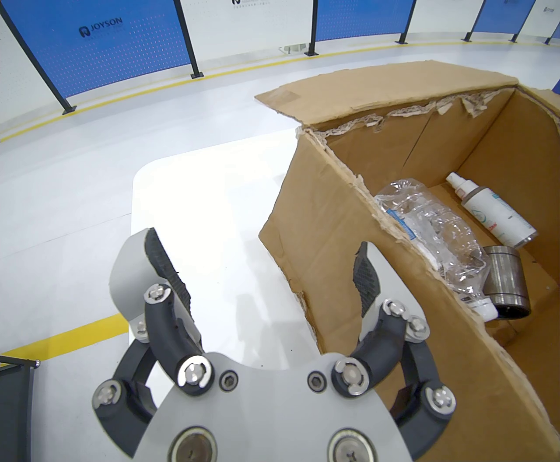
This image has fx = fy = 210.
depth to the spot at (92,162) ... 1.45 m
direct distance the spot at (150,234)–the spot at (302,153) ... 0.13 m
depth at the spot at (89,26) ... 1.56 m
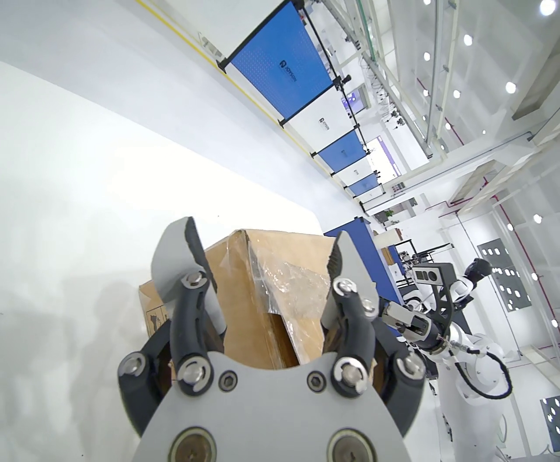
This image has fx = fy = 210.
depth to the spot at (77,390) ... 0.15 m
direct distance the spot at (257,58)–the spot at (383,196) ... 5.06 m
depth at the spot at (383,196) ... 6.05 m
